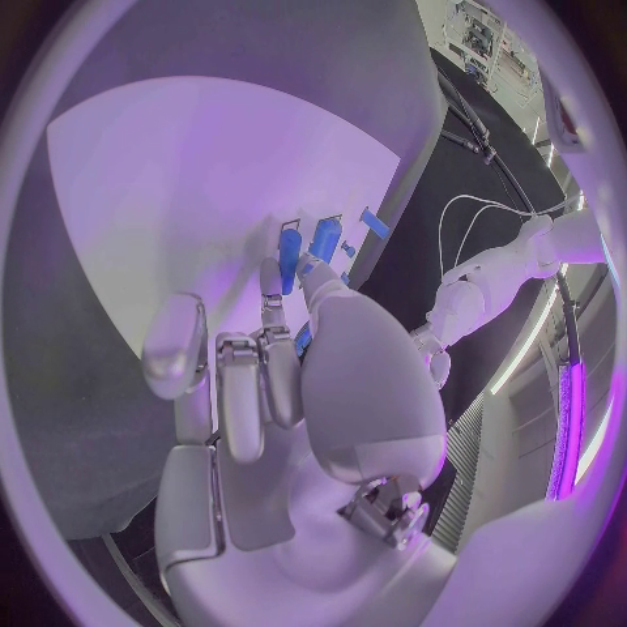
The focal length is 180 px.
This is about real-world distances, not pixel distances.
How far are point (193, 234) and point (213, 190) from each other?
21 mm

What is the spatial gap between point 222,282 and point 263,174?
6.3cm

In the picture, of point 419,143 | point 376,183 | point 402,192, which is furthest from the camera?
point 402,192

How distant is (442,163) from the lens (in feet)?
1.430

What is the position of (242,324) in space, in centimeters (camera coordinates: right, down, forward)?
(-6.4, 0.9, 16.5)

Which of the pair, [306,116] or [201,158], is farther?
[306,116]

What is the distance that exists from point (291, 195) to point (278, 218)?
1.7 centimetres

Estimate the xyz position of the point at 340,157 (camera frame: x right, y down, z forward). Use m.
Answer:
(0.028, -0.107, 0.128)

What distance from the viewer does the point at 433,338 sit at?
289 mm

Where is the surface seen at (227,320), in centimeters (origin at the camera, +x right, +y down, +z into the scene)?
(-6.9, 0.5, 14.3)

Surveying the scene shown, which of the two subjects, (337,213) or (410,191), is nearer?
(337,213)

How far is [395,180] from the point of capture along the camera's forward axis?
0.283 meters

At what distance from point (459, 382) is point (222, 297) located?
4.122ft

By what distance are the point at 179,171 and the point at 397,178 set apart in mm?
372

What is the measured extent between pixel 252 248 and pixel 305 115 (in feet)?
0.258

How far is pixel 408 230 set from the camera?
0.636 m

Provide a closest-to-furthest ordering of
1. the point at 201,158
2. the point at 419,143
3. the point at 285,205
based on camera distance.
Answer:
1. the point at 201,158
2. the point at 285,205
3. the point at 419,143

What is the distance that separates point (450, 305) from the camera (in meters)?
0.261

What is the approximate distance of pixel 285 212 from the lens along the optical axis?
121mm

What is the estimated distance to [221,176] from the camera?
7.0cm

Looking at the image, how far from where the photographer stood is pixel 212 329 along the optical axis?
0.132 m

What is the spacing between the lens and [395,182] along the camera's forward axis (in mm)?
288

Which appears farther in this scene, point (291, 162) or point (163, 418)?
point (163, 418)
